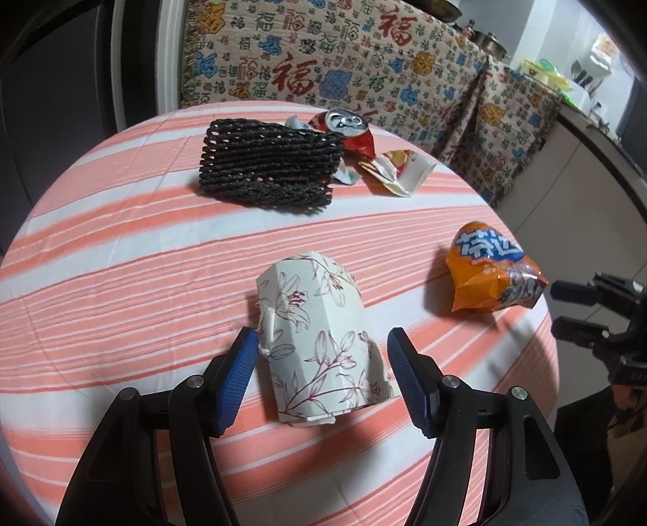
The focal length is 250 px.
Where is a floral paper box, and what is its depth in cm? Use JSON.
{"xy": [320, 336], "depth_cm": 10.7}
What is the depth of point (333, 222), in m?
0.23
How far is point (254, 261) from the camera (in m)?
0.18
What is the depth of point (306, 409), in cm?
9.4
